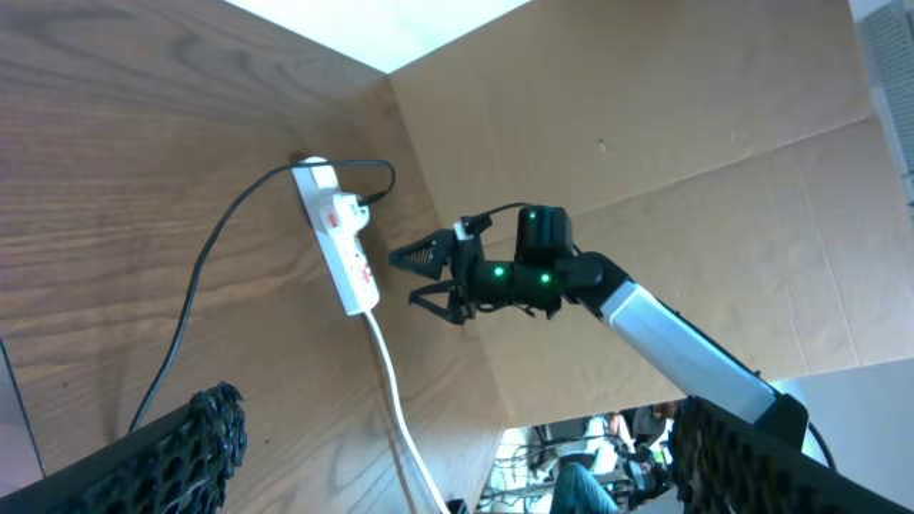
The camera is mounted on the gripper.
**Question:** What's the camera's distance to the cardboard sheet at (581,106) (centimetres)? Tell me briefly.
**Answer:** The cardboard sheet at (581,106) sits about 86.9 cm away.

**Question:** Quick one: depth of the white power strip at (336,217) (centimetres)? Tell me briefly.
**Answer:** Roughly 56.5 cm from the viewpoint.

